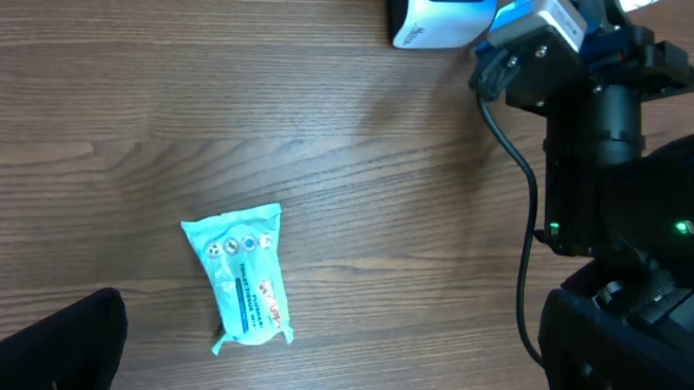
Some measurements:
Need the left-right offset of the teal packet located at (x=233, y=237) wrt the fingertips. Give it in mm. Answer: left 82 mm
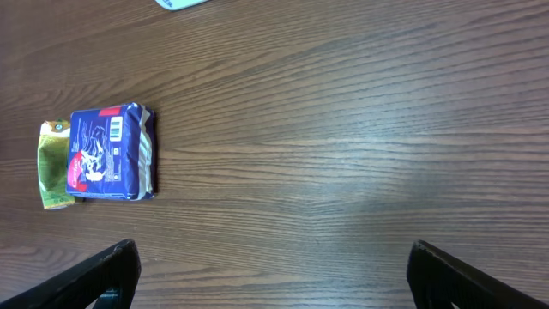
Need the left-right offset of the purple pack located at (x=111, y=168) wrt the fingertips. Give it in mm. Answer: left 219 mm
